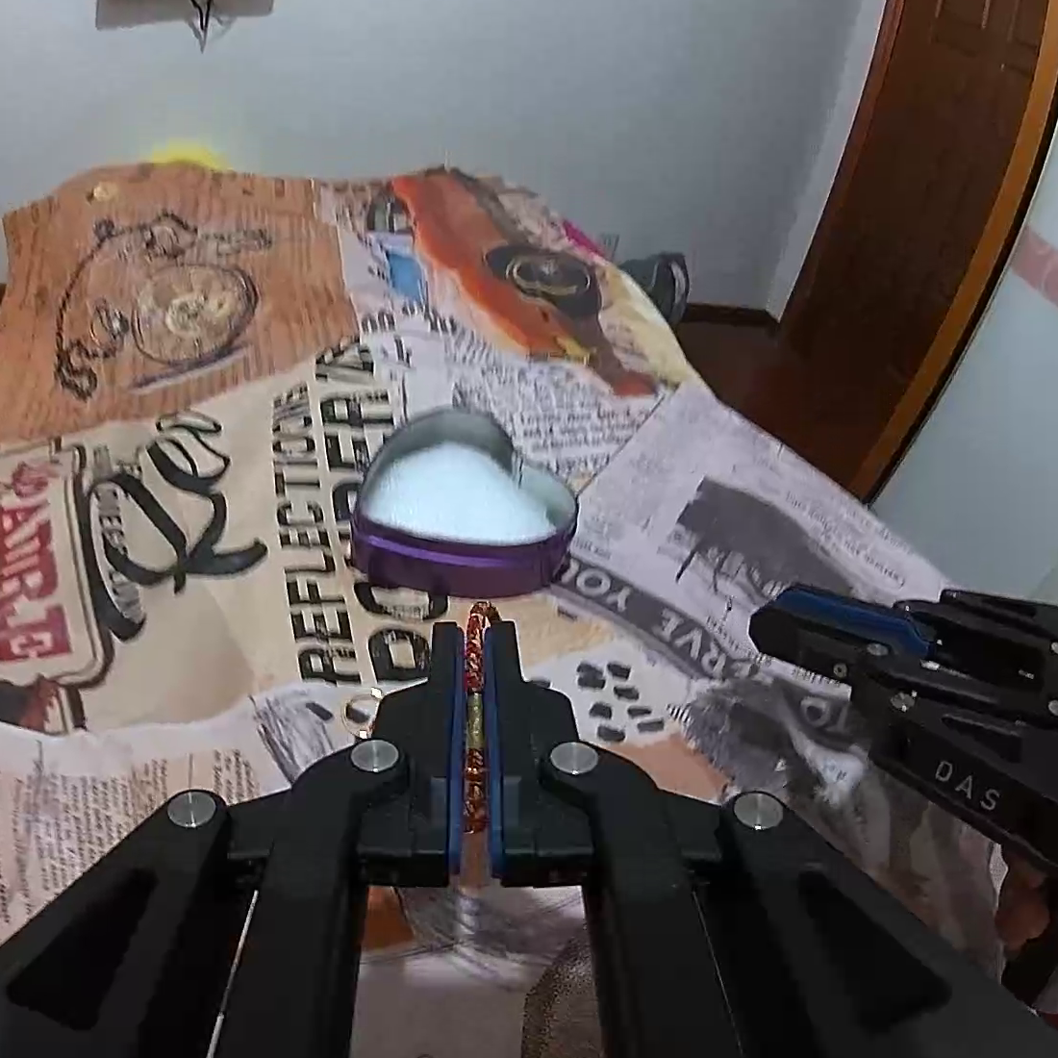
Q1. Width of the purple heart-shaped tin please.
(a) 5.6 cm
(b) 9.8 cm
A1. b

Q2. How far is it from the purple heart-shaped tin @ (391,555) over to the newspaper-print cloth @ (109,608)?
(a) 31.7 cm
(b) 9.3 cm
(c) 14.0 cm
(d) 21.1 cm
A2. c

